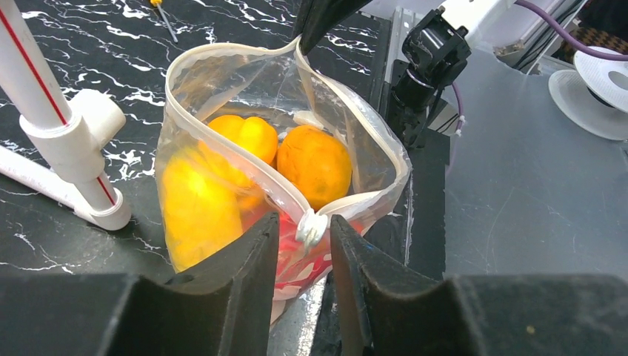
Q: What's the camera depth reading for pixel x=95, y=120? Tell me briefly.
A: Pixel x=95, y=120 has a depth from the camera of 23.4 cm.
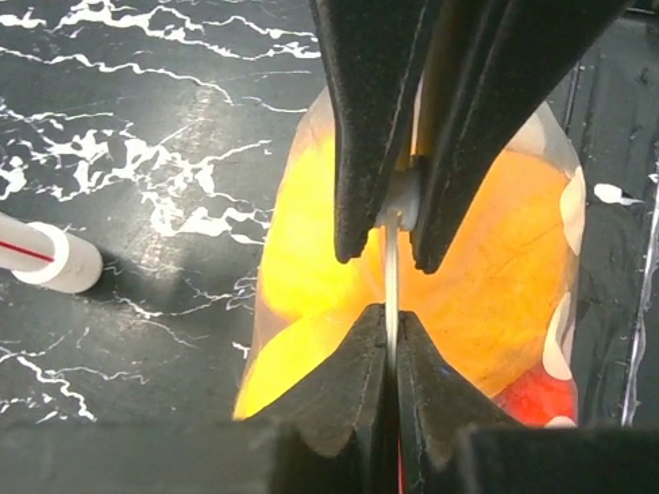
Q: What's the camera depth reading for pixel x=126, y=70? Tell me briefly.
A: Pixel x=126, y=70 has a depth from the camera of 42.0 cm.
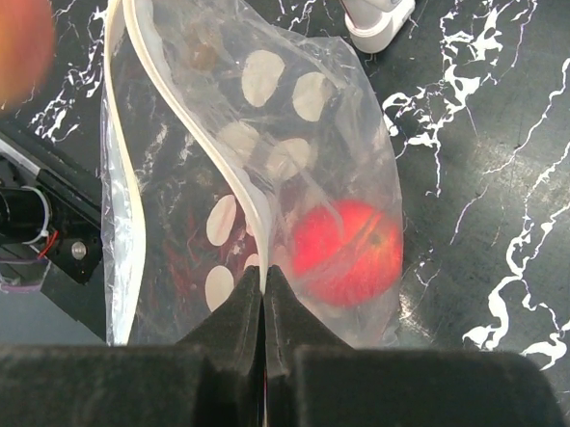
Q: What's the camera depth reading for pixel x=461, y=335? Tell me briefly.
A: Pixel x=461, y=335 has a depth from the camera of 33.9 cm.
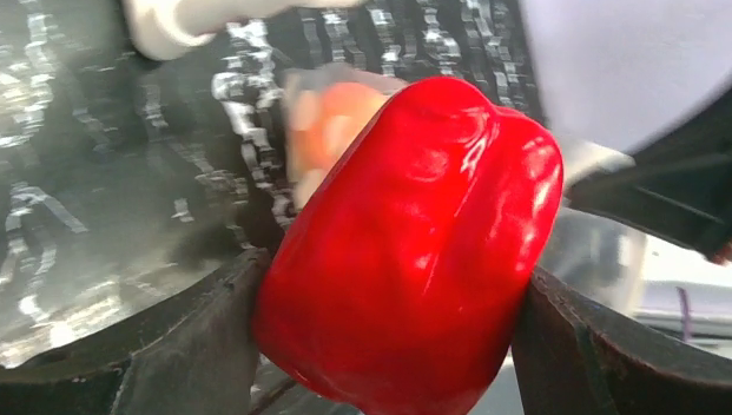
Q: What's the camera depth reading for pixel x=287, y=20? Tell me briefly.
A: Pixel x=287, y=20 has a depth from the camera of 42.5 cm.
